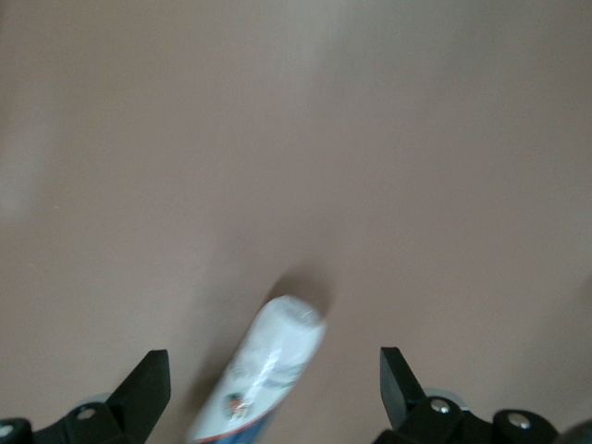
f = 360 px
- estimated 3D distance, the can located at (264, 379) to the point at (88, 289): 24.3 cm
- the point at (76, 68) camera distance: 38.0 cm
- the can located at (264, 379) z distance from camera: 40.5 cm
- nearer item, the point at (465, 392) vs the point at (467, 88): The point at (467, 88)
